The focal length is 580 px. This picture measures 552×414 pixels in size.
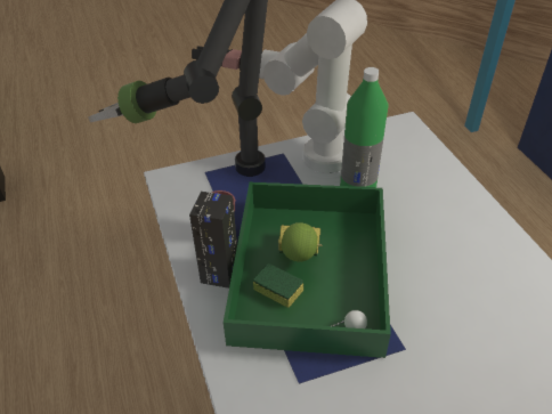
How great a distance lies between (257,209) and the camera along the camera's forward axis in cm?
138.0

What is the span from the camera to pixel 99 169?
2675 millimetres

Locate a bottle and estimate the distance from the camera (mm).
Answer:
(364, 132), 1282 mm

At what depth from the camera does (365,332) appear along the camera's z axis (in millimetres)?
1026

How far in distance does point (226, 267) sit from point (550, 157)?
6.209 ft

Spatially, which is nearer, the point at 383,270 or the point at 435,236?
the point at 383,270

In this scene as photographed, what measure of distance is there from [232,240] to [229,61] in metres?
0.538

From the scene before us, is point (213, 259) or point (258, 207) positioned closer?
point (213, 259)

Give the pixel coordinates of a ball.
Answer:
(356, 319)

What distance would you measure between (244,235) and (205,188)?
0.845ft

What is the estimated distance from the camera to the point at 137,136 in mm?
2864

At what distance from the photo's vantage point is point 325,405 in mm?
1004

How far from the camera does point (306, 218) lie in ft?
4.442

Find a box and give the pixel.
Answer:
(214, 237)

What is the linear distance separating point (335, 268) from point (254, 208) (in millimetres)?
263

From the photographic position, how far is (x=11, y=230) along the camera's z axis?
2379 mm

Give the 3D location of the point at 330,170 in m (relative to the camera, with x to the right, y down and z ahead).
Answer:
(0.134, -0.090, 1.473)

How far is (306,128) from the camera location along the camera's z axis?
1432 mm

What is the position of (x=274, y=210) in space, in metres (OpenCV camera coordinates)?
(-0.004, 0.008, 1.376)

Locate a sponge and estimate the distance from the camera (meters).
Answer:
(278, 285), 1.162 meters
